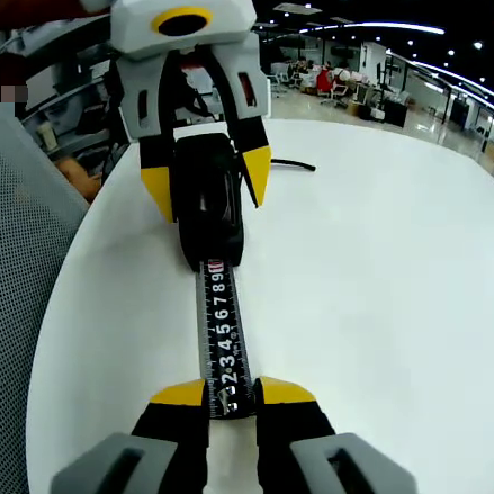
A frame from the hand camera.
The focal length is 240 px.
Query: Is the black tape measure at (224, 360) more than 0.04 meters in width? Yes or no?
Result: No
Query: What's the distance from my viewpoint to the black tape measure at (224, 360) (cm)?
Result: 12 centimeters
